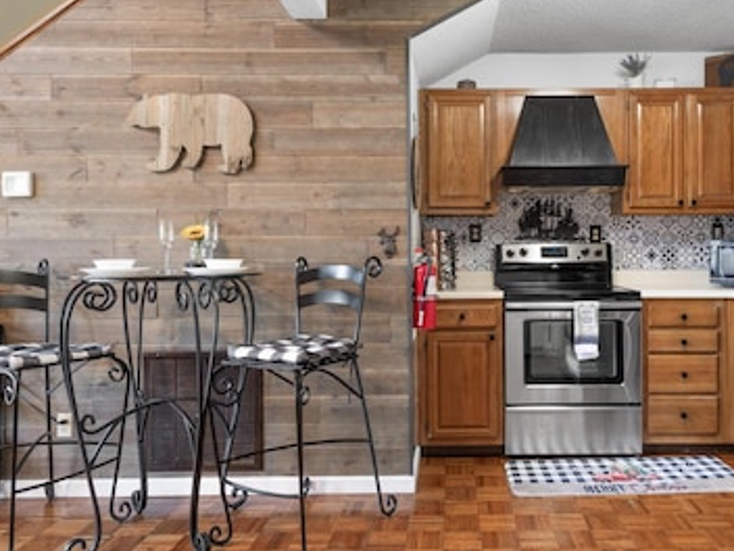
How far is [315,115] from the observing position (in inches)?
117

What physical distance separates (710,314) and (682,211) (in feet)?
2.28

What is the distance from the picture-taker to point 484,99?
12.4 ft

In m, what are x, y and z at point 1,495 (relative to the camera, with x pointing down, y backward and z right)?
(0.99, -3.22, -1.64)

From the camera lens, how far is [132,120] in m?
3.08

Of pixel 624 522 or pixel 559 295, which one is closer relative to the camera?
pixel 624 522

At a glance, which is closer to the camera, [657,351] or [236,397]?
[236,397]

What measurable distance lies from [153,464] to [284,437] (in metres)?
0.62

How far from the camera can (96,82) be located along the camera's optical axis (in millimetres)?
3103

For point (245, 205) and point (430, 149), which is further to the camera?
point (430, 149)

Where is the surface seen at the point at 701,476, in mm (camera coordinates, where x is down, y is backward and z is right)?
(993, -2979, 1654)

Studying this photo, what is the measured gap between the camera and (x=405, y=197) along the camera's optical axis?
2950mm

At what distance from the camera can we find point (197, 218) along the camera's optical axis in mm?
3063

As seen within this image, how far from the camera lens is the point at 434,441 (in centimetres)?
351

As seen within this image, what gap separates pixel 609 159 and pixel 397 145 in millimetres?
1413

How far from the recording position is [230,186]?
305 cm

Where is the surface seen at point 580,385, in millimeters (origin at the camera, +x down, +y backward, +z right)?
(598, -3381, 1178)

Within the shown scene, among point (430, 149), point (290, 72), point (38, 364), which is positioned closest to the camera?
point (38, 364)

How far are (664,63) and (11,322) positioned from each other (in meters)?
3.99

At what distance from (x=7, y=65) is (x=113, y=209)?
2.66 ft

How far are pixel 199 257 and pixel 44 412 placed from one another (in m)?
1.07

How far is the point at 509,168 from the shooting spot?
3669 mm

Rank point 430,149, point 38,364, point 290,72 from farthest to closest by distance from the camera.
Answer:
point 430,149, point 290,72, point 38,364
